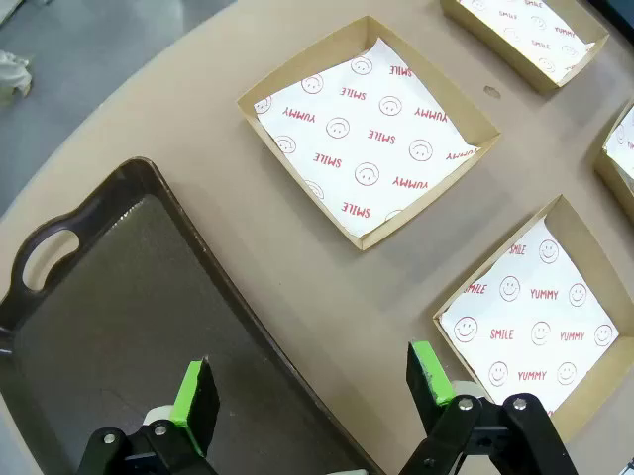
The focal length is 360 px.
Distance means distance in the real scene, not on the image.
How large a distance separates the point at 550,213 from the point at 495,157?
6.0 centimetres

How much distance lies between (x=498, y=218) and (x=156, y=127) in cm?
28.8

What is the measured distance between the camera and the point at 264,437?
22.7cm

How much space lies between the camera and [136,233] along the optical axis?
0.859ft

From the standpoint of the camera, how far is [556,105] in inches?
9.71

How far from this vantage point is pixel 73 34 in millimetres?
1072

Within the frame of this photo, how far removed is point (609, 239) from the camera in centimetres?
22.5

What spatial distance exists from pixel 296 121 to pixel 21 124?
143.8 centimetres

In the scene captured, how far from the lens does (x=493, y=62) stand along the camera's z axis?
10.15 inches

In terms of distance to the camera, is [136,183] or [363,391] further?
[136,183]

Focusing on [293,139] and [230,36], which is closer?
[293,139]

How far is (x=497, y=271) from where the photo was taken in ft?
0.762

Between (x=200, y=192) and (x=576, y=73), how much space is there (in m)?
0.343

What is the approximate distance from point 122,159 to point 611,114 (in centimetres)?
45.5

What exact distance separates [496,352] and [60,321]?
358mm

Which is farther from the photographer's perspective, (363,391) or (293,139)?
(293,139)

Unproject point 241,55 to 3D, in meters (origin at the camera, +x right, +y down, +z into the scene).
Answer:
(-0.066, -0.164, 0.283)

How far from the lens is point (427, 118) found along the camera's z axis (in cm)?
25.4

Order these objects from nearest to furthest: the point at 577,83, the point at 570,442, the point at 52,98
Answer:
1. the point at 570,442
2. the point at 577,83
3. the point at 52,98

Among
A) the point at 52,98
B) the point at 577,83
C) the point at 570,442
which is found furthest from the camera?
the point at 52,98

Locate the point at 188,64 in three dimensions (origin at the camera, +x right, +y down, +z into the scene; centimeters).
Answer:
(-11.7, -16.3, 28.8)

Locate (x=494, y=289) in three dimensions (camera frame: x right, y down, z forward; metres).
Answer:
(0.126, 0.033, 0.231)

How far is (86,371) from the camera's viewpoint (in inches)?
9.76
